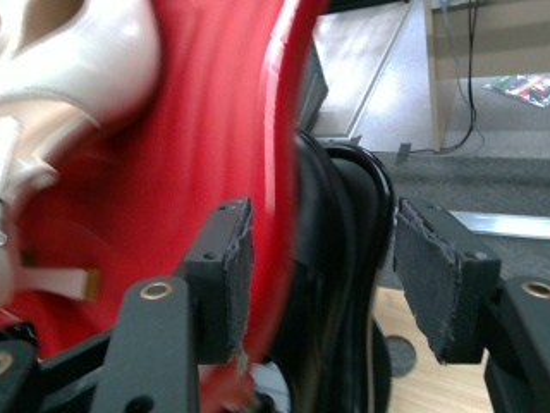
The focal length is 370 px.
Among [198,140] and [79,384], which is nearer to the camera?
[79,384]

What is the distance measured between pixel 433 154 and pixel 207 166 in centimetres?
157.7

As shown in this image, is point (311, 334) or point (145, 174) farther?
point (311, 334)

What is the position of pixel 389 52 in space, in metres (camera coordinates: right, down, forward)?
(0.713, -0.956, 2.279)

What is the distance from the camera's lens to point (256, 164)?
162 millimetres

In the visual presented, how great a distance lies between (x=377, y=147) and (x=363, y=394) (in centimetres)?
153.6

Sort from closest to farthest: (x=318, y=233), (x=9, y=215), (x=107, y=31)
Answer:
(x=9, y=215), (x=107, y=31), (x=318, y=233)

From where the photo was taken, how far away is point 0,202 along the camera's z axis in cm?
12.8

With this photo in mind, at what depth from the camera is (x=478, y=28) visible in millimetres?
1151

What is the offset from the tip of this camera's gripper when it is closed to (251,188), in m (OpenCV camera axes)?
(-0.025, -0.014, 0.051)

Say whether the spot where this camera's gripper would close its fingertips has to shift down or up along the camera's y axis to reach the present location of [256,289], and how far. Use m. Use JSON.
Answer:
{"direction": "down", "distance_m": 0.025}

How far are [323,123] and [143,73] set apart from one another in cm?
186.8

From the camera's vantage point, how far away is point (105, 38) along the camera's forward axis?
0.175 meters

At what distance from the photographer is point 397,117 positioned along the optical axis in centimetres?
180.1

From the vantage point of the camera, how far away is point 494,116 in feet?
5.262

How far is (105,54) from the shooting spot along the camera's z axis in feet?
0.570

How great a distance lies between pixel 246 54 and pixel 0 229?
128mm

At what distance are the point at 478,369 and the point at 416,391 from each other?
0.225ft

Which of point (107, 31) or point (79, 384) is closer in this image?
point (79, 384)

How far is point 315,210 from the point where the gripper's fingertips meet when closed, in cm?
18.9

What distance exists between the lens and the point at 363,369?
0.292m

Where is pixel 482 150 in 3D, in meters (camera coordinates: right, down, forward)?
(0.853, -0.230, 1.488)

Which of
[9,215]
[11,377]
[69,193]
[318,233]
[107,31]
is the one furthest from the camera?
[318,233]

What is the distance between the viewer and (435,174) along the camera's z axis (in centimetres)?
149.0

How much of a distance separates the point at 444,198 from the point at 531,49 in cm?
56.1

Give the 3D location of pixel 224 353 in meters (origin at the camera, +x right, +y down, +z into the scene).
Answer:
(-0.010, 0.030, 0.077)

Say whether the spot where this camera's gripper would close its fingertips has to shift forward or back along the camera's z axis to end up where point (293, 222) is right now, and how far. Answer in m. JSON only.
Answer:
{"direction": "forward", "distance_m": 0.044}
